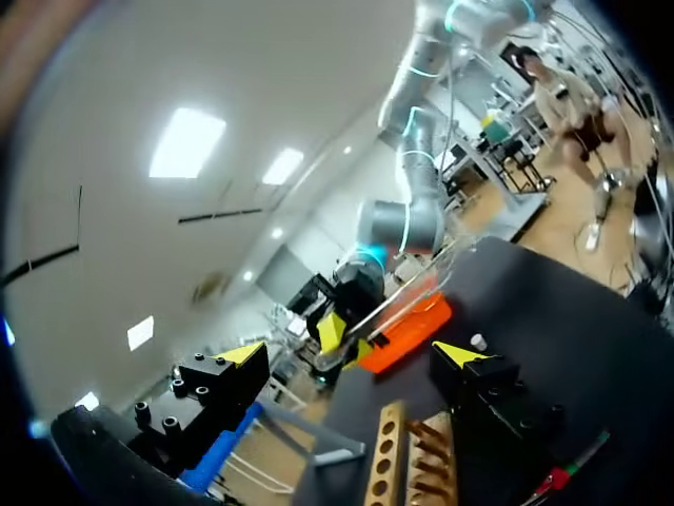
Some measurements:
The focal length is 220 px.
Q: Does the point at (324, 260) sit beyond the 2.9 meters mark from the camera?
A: Yes
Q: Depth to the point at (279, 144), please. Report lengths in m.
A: 2.5 meters
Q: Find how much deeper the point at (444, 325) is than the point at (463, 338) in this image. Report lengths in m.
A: 0.1 meters
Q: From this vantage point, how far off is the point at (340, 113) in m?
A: 2.9 meters
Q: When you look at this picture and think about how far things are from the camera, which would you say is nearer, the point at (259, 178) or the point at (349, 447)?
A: The point at (349, 447)
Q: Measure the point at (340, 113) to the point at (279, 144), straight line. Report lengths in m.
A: 1.2 meters
